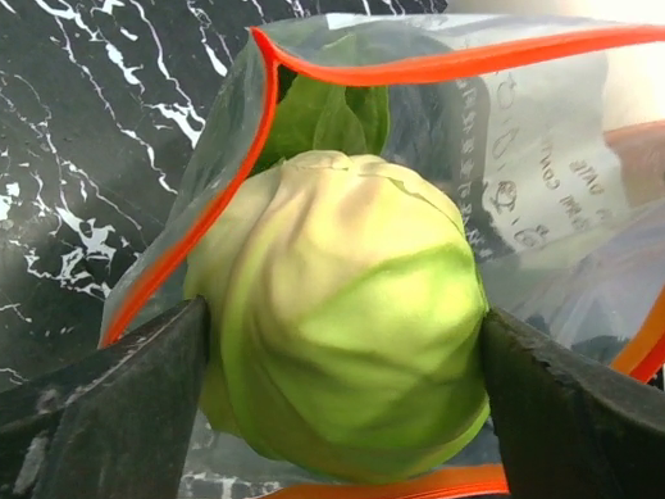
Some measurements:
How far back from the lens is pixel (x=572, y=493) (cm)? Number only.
8.5
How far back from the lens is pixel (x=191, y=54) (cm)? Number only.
39.0
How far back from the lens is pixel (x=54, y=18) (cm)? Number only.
33.2
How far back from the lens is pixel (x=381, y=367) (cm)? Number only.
12.6
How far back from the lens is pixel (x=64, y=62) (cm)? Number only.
33.0
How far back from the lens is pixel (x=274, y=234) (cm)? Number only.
13.3
